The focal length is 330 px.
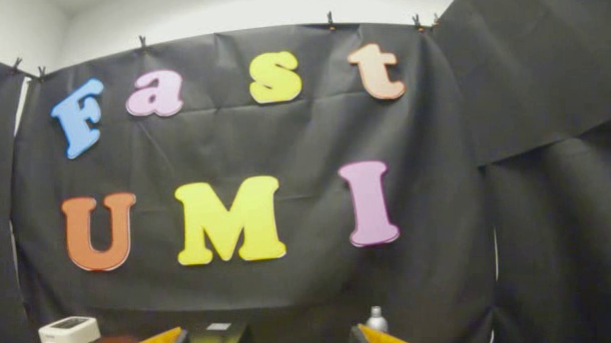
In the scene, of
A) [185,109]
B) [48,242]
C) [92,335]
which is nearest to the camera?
[92,335]

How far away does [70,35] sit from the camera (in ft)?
5.193

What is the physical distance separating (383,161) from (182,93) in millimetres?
823

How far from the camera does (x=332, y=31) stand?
1339 millimetres

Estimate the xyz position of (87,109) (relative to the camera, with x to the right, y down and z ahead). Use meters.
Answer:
(-0.876, -0.324, 1.082)

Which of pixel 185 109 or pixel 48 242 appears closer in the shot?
pixel 48 242

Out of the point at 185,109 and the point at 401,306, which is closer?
the point at 401,306

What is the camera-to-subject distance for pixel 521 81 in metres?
0.813

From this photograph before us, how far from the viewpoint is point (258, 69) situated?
4.061 feet

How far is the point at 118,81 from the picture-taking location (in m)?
1.164

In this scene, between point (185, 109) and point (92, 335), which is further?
point (185, 109)

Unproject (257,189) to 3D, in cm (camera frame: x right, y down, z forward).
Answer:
(-16.1, 6.9, 106.5)

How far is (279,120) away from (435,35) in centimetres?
90.0

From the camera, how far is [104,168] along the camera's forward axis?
1.029 meters

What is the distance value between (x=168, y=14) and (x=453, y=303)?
7.255ft

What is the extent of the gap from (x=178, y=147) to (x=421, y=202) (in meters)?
0.894

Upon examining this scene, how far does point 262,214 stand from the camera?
1.035 metres

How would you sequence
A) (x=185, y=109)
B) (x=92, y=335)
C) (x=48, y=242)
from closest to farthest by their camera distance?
(x=92, y=335)
(x=48, y=242)
(x=185, y=109)

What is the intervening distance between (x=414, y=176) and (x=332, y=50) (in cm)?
68.8

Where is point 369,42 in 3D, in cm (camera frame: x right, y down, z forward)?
(29.9, -65.5, 131.2)

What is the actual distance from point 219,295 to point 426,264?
0.698 m

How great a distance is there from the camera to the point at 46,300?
77.3 centimetres

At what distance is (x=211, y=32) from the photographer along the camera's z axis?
1.456 m
